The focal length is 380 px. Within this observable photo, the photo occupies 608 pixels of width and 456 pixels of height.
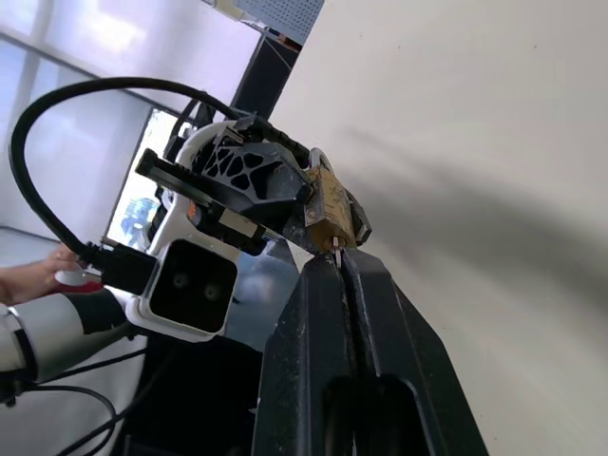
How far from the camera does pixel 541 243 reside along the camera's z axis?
0.18 m

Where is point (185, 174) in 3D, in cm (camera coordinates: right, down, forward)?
(-4.7, -2.2, 15.6)

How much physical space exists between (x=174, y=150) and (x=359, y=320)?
0.14 metres

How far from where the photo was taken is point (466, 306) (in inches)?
7.91

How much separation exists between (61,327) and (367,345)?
314mm

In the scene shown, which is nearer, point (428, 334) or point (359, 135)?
point (428, 334)

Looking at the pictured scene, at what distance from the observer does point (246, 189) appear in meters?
0.12

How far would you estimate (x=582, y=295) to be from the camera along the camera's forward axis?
15.5 cm

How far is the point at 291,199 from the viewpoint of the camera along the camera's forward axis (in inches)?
4.29

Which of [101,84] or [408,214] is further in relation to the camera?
[408,214]

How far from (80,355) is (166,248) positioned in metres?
0.20

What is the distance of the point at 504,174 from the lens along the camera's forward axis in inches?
8.13

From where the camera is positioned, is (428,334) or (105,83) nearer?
(428,334)

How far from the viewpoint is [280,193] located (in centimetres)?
11.3

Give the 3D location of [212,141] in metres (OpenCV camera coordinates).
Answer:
(-0.039, -0.039, 0.168)

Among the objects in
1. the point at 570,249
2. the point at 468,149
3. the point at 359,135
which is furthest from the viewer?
the point at 359,135

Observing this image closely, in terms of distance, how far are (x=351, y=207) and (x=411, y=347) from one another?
0.06m

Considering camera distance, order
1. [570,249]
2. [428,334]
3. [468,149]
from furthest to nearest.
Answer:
[468,149]
[570,249]
[428,334]

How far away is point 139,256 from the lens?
17.6 cm

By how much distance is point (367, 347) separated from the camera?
0.06 meters

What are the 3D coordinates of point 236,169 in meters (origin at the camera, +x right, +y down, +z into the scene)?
(-0.022, -0.020, 0.129)

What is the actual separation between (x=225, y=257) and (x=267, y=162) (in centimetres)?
8.5
